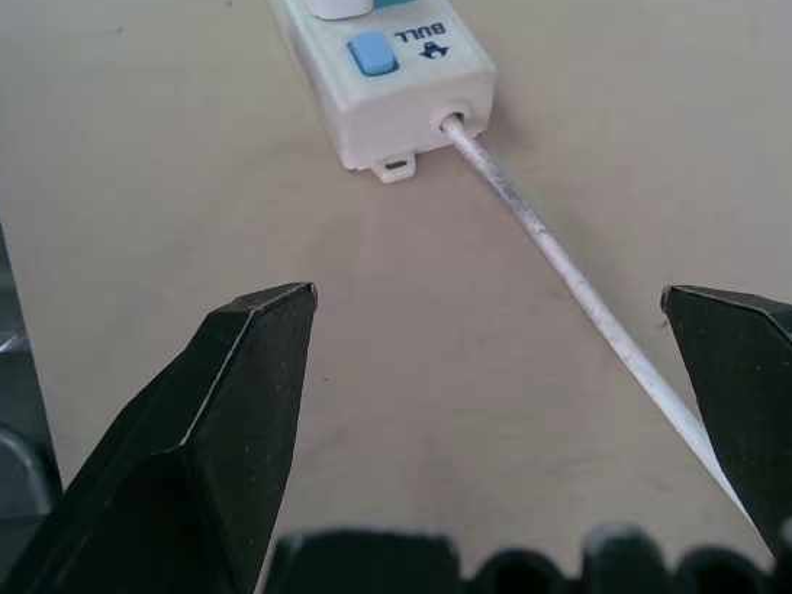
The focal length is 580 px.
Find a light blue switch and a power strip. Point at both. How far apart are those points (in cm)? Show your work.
Light blue switch: at (370, 49), depth ≈ 19.3 cm
Power strip: at (389, 71), depth ≈ 19.1 cm
Offset across the image ≈ 1.0 cm
Depth offset = 19.3 − 19.1 = 0.2 cm
Straight-line distance = √(offset across the image² + depth offset²) = √(1.0² + 0.2²) = 1.0 cm
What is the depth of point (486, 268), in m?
0.194
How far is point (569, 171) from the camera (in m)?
0.223
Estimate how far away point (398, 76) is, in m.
0.191
